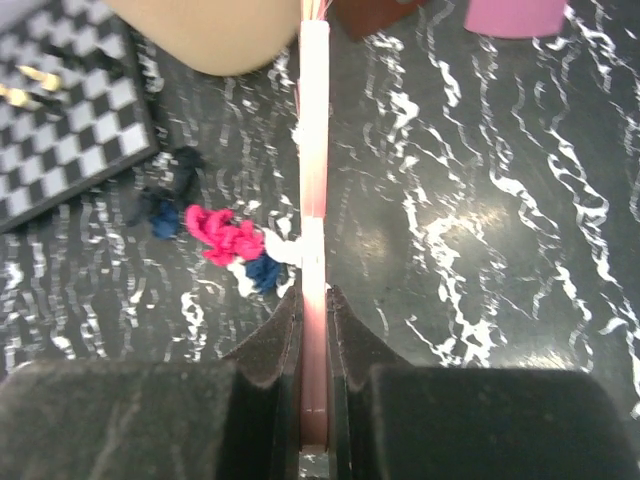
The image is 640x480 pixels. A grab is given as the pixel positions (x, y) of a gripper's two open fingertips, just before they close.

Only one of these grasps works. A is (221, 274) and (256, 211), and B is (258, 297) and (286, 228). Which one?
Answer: A

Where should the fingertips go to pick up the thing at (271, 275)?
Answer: [[216, 269], [256, 212]]

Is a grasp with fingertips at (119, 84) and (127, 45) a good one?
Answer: No

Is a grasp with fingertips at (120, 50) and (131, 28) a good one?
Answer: No

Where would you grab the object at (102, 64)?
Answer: [[107, 84], [115, 46]]

